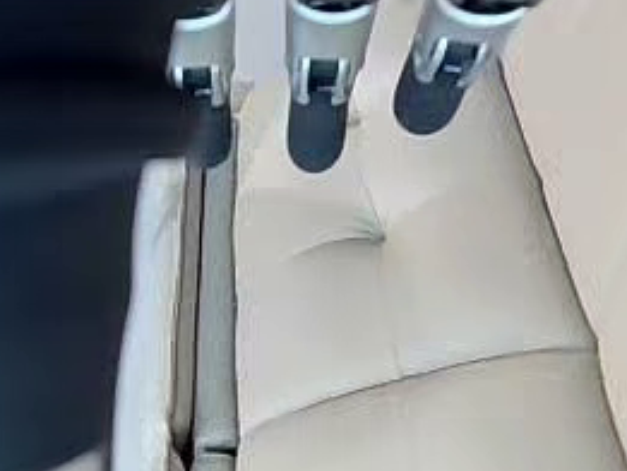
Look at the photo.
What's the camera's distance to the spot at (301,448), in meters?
The spot at (301,448) sits about 0.728 m away.
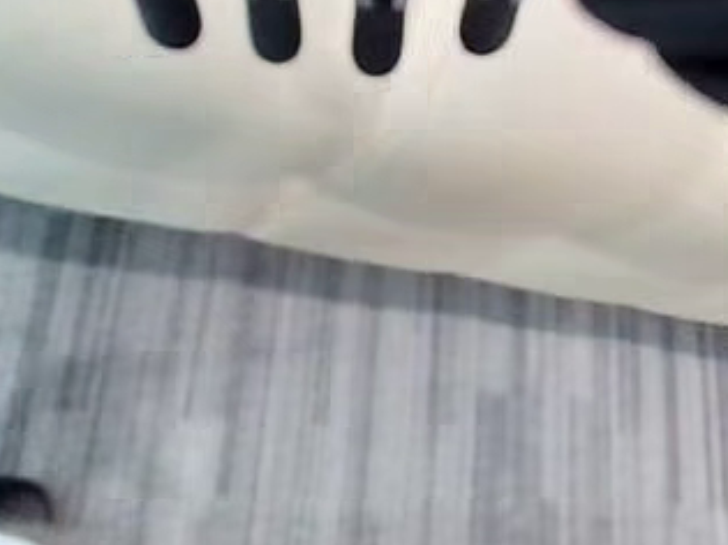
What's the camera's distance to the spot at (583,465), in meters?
The spot at (583,465) sits about 0.745 m away.
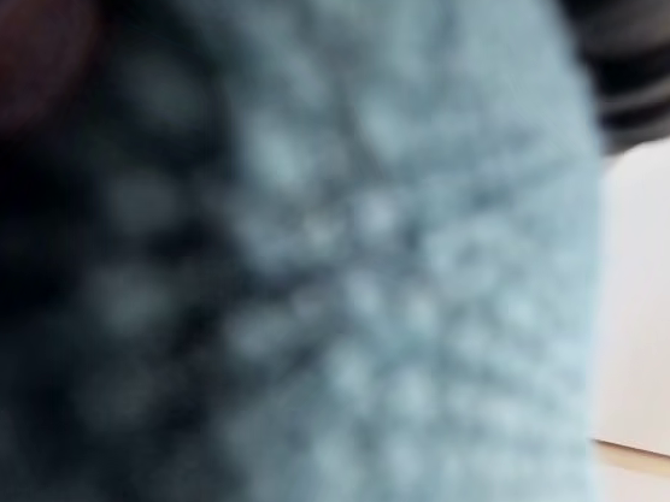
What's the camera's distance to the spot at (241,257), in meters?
The spot at (241,257) sits about 0.061 m away.
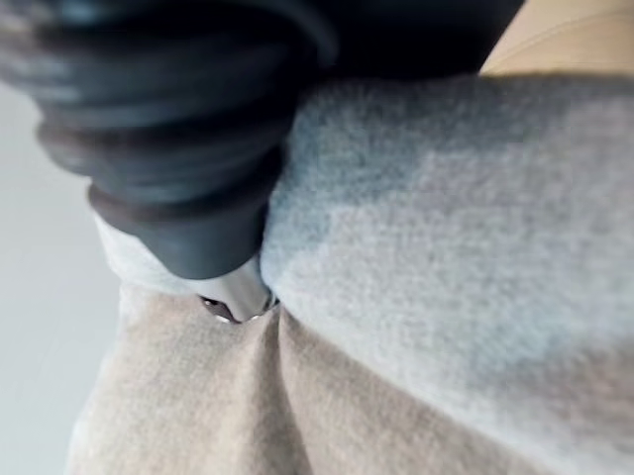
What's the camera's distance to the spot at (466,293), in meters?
The spot at (466,293) sits about 0.058 m away.
